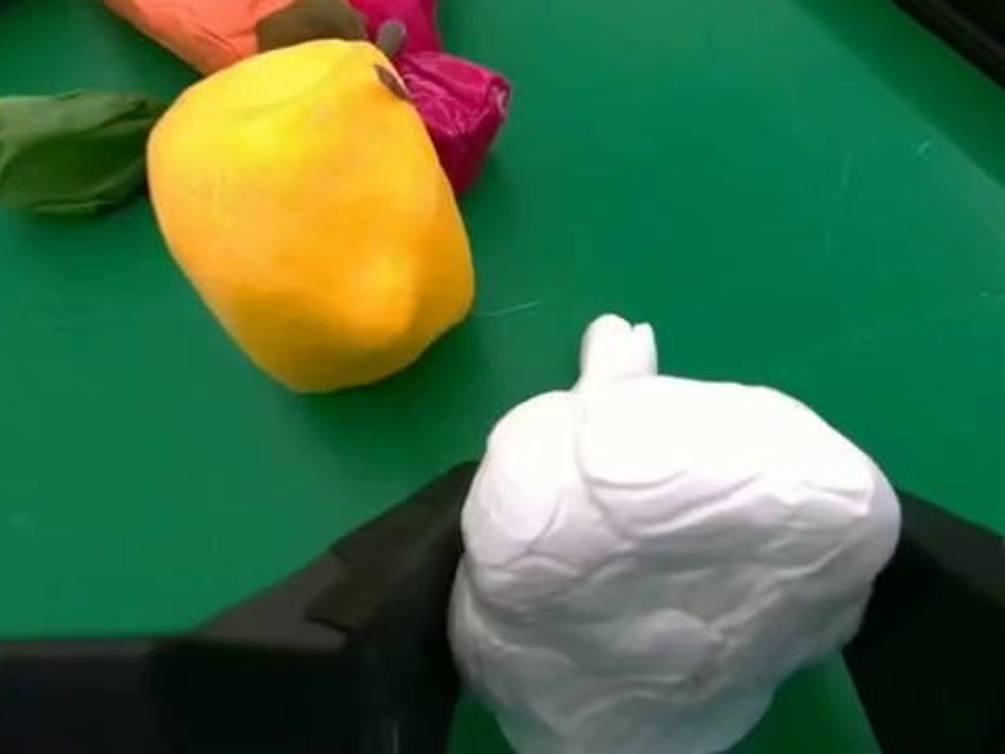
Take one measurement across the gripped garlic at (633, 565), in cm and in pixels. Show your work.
Physical size: about 4.5 cm
Opposite edges: (474, 484), (815, 657)
Size in pixels = sqrt((815 - 474)^2 + (657 - 484)^2) = 382 px
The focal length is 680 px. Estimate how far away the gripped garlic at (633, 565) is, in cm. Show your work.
Distance from the camera = focal length * physical size / size in pixels = 680 * 4.5 / 382 = 8.0 cm
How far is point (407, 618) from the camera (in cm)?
6.7
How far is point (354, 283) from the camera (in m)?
0.100
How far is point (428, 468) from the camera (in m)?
0.125
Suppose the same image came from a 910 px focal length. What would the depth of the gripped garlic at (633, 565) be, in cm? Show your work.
Distance from the camera = focal length * physical size / size in pixels = 910 * 4.5 / 382 = 10.7 cm
